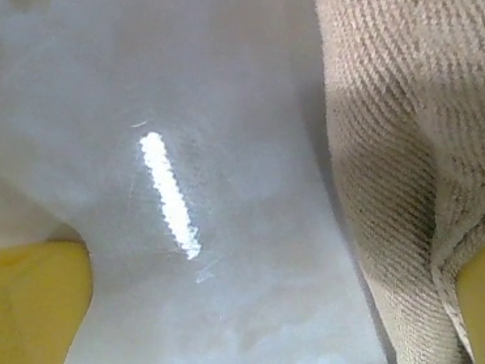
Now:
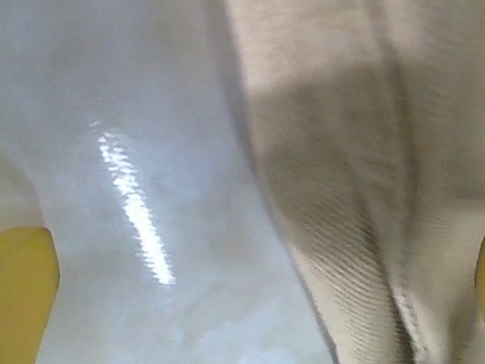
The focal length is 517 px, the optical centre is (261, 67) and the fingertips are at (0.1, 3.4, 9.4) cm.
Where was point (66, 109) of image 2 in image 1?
[129, 97]
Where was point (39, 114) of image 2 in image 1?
[100, 103]
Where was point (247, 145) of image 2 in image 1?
[319, 141]
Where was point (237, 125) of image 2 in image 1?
[308, 116]
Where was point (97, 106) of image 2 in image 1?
[162, 95]
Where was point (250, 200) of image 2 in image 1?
[316, 200]
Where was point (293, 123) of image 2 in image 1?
[376, 120]
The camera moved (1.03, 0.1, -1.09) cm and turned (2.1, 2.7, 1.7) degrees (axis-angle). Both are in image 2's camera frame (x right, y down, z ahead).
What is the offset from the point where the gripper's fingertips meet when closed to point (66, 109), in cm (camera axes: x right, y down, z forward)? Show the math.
Same point in image 1: (129, 97)
Lens distortion: small
With the camera's turn undone = (129, 97) rotated by (-2.1, -2.7, -1.7) degrees = (104, 121)
Shift in x = 104 − 66 = 38 px
Pixels from centre = 104 − 261 = -157 px
Depth = (focal length × move right − pixels from centre × move ahead) ÷ shift = (517 × 1.03 − (-157) × (-1.09)) ÷ 38 = (532.51 − 171.13) ÷ 38 = 361.38 ÷ 38 = 9.5 cm
Right of the camera = (x − centre x) × depth ÷ focal length = (66 − 261) × 9.5 ÷ 517 = -3.6 cm
Down from the camera = (y − centre y) × depth ÷ focal length = (109 − 67) × 9.5 ÷ 517 = 0.8 cm
Offset = (right, down, depth) − fingertips = (-3.6, 0.8, 9.5) − (0.1, 3.4, 9.4) = (-3.7, -2.6, 0.1) cm
Between the fingers? no
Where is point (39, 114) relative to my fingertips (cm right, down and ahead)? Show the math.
Same point in image 1: (100, 103)
Lens distortion: small
With the camera's turn undone = (100, 103) rotated by (-2.1, -2.7, -1.7) degrees = (74, 128)
Shift in x = 74 − 39 = 35 px
Pixels from centre = 74 − 261 = -187 px
Depth = (focal length × move right − pixels from centre × move ahead) ÷ shift = (517 × 1.03 − (-187) × (-1.09)) ÷ 35 = (532.51 − 203.83) ÷ 35 = 328.68 ÷ 35 = 9.4 cm
Right of the camera = (x − centre x) × depth ÷ focal length = (39 − 261) × 9.4 ÷ 517 = -4.0 cm
Down from the camera = (y − centre y) × depth ÷ focal length = (114 − 67) × 9.4 ÷ 517 = 0.9 cm
Offset = (right, down, depth) − fingertips = (-4.0, 0.9, 9.4) − (0.1, 3.4, 9.4) = (-4.1, -2.5, 0.0) cm
Between the fingers? no
